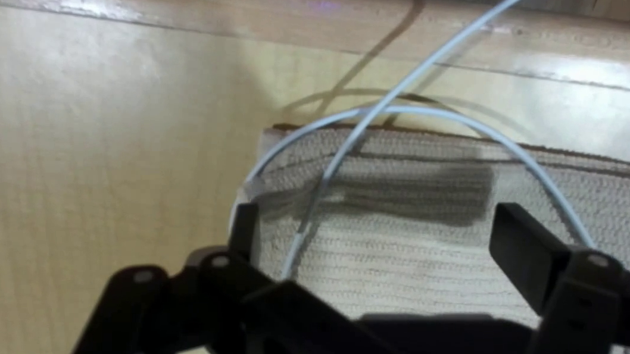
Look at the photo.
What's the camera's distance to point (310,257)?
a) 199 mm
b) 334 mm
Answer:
a
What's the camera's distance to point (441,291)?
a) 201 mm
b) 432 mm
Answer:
a
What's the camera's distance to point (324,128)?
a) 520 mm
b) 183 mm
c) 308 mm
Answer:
b
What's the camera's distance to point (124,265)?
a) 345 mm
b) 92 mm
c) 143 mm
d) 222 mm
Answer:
d
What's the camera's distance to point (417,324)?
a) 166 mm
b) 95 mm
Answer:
b
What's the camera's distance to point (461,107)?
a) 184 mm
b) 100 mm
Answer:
a
